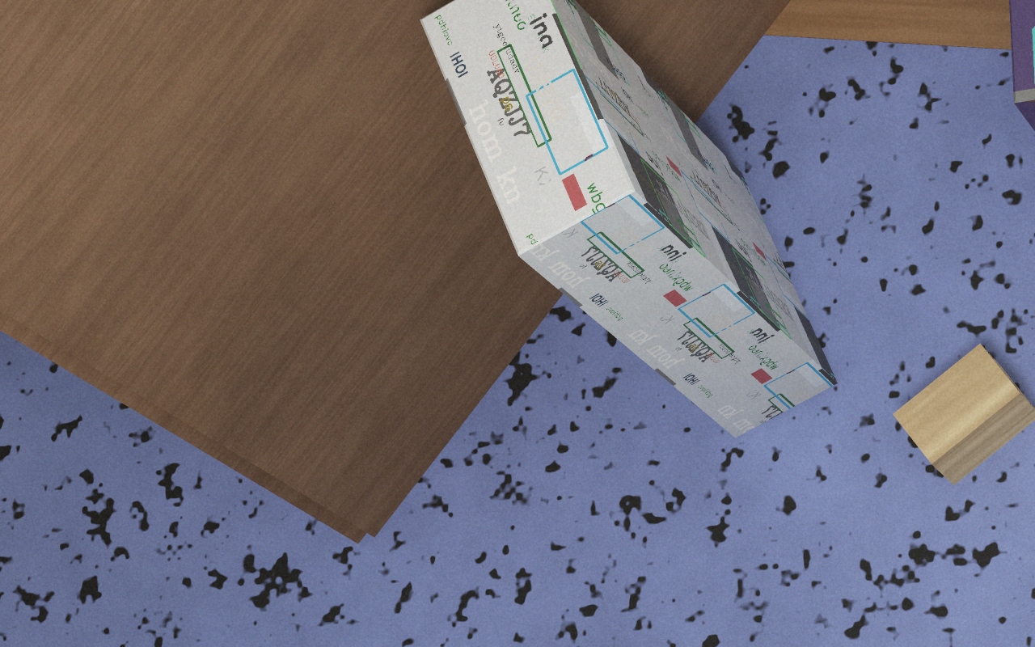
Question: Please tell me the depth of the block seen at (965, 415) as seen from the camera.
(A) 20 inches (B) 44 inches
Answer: (B) 44 inches

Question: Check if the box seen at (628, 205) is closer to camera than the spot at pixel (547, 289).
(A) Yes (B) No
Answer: (A) Yes

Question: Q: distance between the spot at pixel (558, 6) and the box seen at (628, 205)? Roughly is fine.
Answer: 3 inches

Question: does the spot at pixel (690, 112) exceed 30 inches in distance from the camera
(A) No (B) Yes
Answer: (B) Yes

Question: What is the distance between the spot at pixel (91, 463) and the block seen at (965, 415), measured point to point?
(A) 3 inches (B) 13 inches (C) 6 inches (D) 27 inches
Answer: (B) 13 inches

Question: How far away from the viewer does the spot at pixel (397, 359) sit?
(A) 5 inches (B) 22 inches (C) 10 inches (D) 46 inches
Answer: (D) 46 inches

